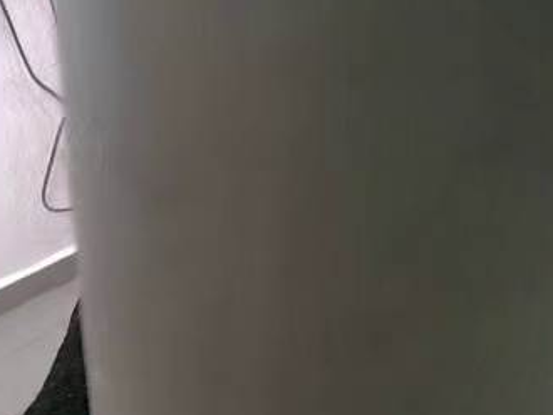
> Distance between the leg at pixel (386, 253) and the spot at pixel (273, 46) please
1.7 cm.
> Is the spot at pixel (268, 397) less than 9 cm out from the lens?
Yes.
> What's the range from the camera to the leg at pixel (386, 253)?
5.0 cm.
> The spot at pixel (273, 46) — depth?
4.7 cm.
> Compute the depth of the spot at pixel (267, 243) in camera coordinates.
5.1 cm.
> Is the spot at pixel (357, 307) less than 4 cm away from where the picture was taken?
No.
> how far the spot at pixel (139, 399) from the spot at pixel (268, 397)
1.3 cm.
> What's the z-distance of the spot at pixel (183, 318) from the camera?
5.5 cm.
